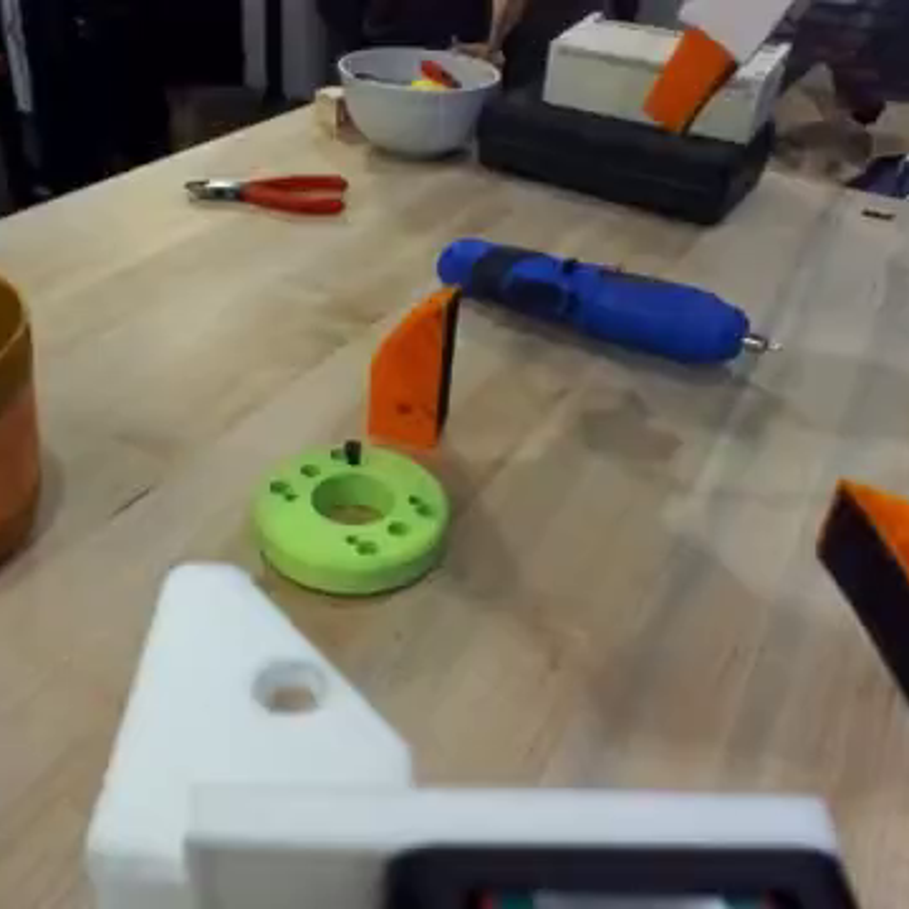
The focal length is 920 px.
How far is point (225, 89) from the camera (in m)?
2.600
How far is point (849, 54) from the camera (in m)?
1.091
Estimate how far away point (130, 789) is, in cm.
11.8
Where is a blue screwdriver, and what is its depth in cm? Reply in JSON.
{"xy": [655, 316], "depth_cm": 56.5}
